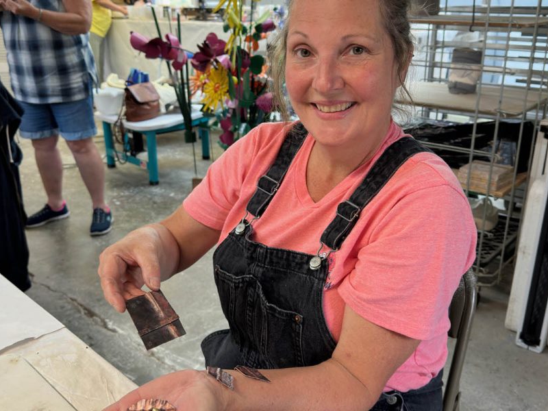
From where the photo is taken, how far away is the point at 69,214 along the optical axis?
3.66 meters

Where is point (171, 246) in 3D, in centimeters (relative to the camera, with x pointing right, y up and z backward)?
(-24, -10, -125)

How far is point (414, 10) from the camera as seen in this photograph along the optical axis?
1.07 meters

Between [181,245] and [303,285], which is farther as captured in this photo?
[181,245]

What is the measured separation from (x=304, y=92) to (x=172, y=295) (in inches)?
73.0

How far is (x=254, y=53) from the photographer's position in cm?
372

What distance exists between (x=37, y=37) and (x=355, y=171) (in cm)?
243

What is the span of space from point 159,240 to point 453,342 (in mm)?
699

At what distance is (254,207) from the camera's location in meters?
1.16

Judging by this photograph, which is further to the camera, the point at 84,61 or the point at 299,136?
the point at 84,61

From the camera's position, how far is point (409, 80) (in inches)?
46.6

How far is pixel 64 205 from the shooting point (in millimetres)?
3613

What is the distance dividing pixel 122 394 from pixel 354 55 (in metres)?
0.73

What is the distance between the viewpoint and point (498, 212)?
2960mm

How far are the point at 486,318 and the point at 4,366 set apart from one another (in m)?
2.11

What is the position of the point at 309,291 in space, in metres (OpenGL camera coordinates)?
(0.07, -0.16, -1.02)

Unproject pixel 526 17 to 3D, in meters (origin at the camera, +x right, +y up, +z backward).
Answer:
(1.14, 0.85, -2.43)

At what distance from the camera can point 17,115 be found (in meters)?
2.22

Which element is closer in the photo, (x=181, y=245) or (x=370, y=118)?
(x=370, y=118)

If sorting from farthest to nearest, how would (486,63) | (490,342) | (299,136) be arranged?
(486,63), (490,342), (299,136)

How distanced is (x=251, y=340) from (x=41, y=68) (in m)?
2.36

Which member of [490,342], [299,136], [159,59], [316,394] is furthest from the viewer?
[159,59]

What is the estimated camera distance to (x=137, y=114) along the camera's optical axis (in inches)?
161
